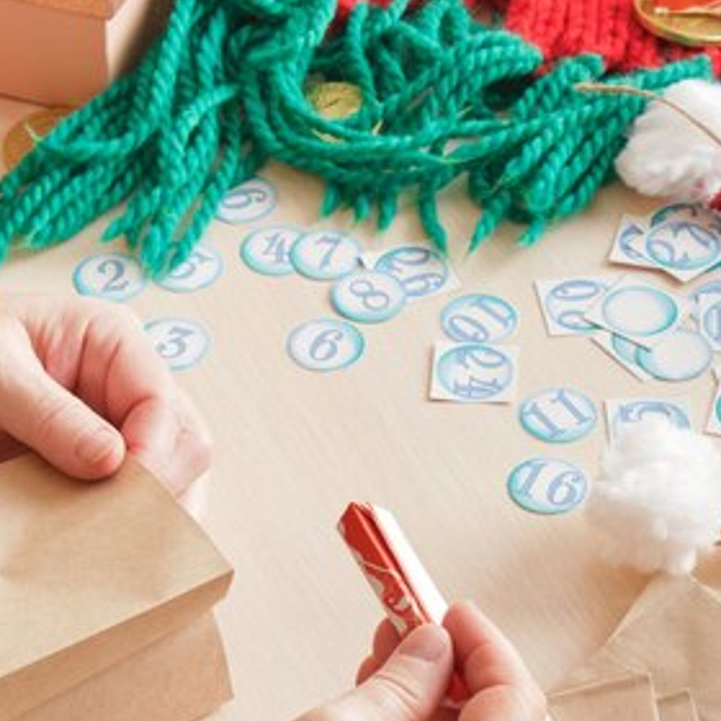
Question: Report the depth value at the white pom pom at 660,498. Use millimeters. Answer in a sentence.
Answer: The distance from the camera to the white pom pom at 660,498 is 1018 mm.

